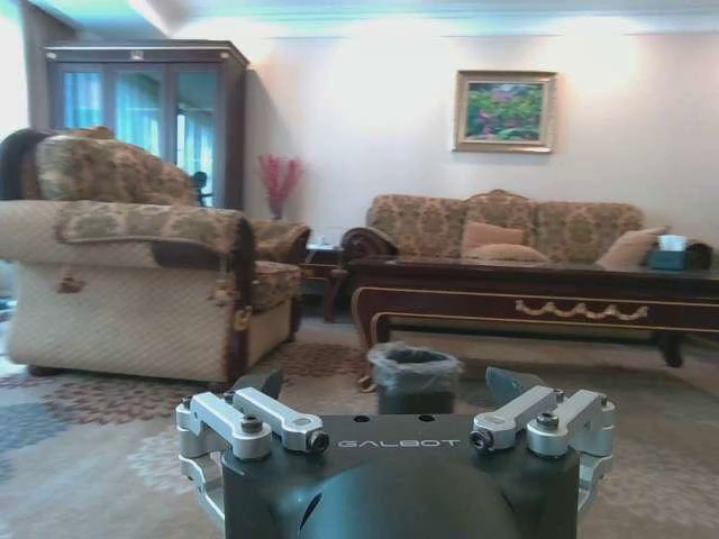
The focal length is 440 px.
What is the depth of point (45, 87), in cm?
361.4
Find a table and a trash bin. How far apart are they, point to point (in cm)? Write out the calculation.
Table: pixel (539, 302), depth ≈ 162.2 cm
Trash bin: pixel (413, 378), depth ≈ 113.4 cm
Difference across the image ≈ 54.8 cm
Depth difference = 162.2 - 113.4 = 48.8 cm
Total distance = √(difference across the image² + depth difference²) = √(54.8² + 48.8²) = 73.4 cm
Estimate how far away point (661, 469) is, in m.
1.19
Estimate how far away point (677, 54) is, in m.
3.45
